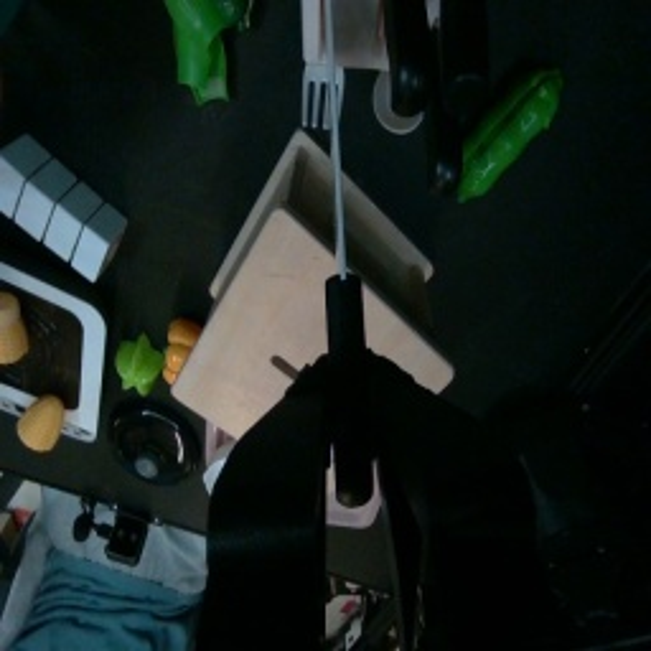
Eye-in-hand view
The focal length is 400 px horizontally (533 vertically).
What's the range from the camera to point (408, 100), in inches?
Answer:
~5.4 inches
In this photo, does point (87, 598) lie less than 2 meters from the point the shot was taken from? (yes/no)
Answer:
yes
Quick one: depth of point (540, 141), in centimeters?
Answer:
~29.6 centimeters
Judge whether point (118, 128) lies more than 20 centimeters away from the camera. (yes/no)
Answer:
yes
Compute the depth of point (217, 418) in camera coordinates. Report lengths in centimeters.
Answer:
~30.3 centimeters
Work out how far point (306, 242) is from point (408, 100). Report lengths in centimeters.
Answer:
~10.2 centimeters
